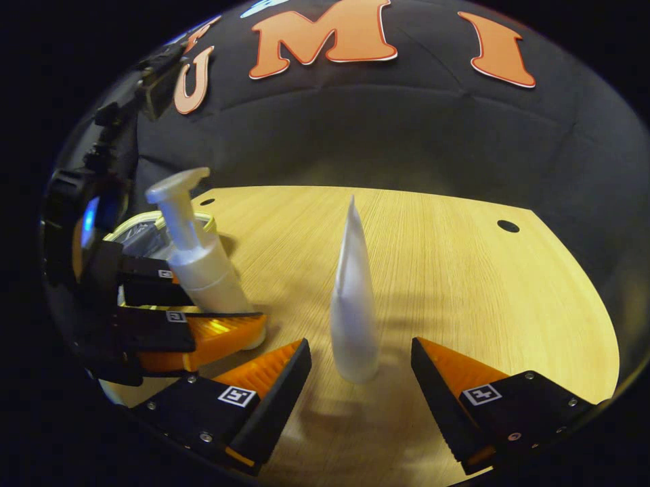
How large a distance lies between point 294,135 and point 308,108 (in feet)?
0.316

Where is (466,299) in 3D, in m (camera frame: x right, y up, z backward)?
(0.177, -0.081, -0.223)

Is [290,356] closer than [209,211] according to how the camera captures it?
Yes

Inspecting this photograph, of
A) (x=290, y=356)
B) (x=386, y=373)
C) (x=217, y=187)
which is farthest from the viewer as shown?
(x=217, y=187)

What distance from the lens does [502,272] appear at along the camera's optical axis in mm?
247

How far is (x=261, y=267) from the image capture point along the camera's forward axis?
13.11 inches

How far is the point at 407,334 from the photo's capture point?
202 mm

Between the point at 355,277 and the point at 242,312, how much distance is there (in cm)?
13.4

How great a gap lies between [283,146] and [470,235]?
530 millimetres

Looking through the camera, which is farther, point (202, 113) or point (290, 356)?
point (202, 113)

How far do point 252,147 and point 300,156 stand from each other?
0.166 metres

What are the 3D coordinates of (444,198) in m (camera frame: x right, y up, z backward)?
(0.301, 0.135, -0.484)

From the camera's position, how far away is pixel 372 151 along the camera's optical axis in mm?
483

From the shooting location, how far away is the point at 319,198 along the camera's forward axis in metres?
0.544

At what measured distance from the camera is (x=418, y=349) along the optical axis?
4.88 inches

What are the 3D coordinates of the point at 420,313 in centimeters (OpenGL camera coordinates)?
(10.9, -9.3, -22.2)

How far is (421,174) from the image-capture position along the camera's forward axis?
48.0 cm

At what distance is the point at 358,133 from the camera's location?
455 millimetres

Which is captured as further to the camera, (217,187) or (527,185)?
(217,187)

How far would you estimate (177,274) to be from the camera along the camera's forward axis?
5.66 inches

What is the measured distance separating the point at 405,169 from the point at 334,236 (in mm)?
285

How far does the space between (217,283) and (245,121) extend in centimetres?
57.4

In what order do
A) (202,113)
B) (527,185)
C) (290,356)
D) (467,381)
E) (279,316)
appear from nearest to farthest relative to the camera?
(467,381)
(290,356)
(279,316)
(527,185)
(202,113)
